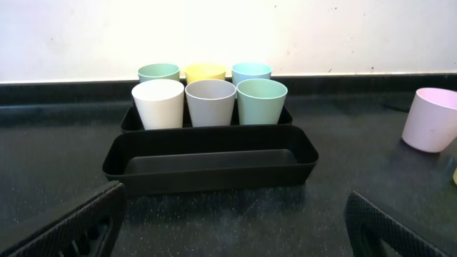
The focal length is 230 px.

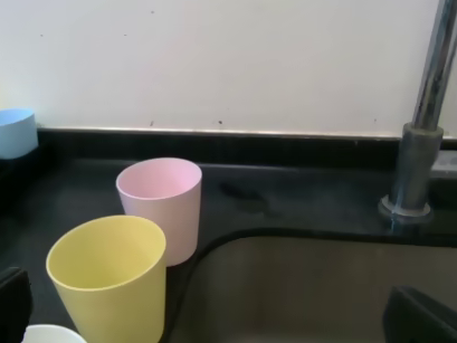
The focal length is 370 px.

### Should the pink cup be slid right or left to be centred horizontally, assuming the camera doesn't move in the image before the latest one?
left

